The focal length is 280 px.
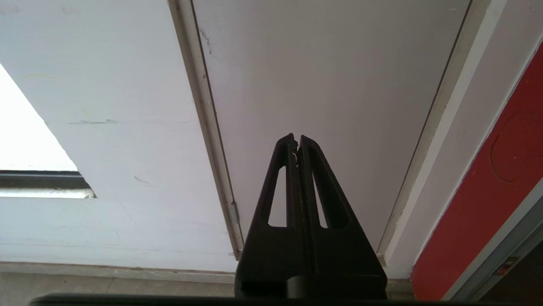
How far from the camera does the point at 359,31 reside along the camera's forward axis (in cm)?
53.5

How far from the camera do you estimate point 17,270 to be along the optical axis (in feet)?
4.080

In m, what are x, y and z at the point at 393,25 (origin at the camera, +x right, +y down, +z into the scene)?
(0.233, -0.249, 0.524)

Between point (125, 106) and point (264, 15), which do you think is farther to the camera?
point (125, 106)

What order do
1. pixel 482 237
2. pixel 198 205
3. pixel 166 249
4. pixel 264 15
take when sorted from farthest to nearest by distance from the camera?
pixel 166 249 > pixel 198 205 > pixel 482 237 > pixel 264 15

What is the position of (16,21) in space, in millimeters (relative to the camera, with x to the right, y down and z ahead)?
(-498, -261, 536)

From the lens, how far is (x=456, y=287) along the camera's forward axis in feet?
2.396

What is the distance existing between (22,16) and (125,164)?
1.262 feet

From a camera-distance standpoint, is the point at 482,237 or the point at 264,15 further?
the point at 482,237

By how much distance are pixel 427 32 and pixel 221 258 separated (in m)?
0.972

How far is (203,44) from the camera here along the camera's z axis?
1.881 feet

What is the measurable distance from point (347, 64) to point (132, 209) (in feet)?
2.586

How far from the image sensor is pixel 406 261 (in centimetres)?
99.0

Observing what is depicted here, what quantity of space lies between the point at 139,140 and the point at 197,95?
0.208m

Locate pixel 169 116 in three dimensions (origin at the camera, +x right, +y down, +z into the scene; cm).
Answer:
(-24.6, -9.4, 65.5)

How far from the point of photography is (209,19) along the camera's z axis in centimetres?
54.1

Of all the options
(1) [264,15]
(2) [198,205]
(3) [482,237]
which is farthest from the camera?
(2) [198,205]

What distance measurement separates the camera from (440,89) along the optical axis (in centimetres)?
60.2

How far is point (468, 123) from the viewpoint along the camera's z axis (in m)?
0.608

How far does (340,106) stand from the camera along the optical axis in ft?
2.112

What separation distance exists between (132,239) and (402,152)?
96.9cm

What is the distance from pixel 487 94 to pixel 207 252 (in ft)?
3.201
